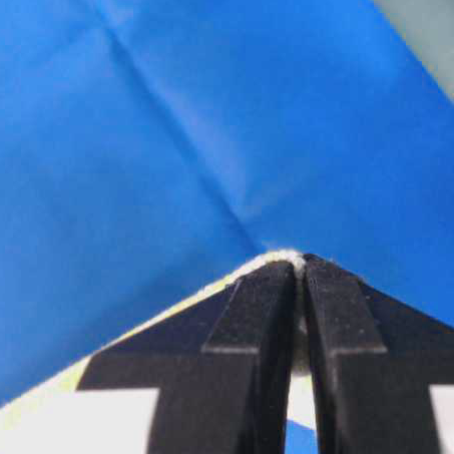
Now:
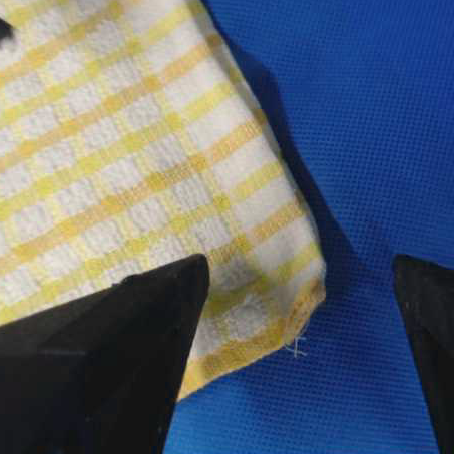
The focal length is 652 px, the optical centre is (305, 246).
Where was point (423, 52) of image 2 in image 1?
[357, 190]
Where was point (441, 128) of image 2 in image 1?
[368, 235]
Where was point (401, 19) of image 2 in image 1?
[343, 170]
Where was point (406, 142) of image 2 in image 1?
[347, 244]
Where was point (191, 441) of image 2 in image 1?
hidden
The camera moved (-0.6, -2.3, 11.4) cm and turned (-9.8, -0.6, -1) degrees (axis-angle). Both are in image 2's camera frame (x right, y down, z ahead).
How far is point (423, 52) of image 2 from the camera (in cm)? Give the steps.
Match in image 1: (357, 190)
Lens distortion: small
Corrected for the turn = (357, 190) rotated by (9.8, 0.6, 1) degrees = (368, 76)
Shift in x = 368 − 423 = -55 px
Pixels from centre = 368 − 305 = 63 px
Depth = (focal length × move right − pixels from centre × move ahead) ÷ shift = (652 × (-0.6) − 63 × 11.4) ÷ (-55) = (-391.2 − 718.2) ÷ (-55) = -1109.4 ÷ (-55) = 20.2 cm
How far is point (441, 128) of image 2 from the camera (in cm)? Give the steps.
Match in image 1: (368, 235)
Lens distortion: small
Corrected for the turn = (368, 235) rotated by (9.8, 0.6, 1) degrees = (377, 123)
Shift in x = 377 − 441 = -64 px
Pixels from centre = 377 − 305 = 72 px
Depth = (focal length × move right − pixels from centre × move ahead) ÷ shift = (652 × (-0.6) − 72 × 11.4) ÷ (-64) = (-391.2 − 820.8) ÷ (-64) = -1212 ÷ (-64) = 18.9 cm
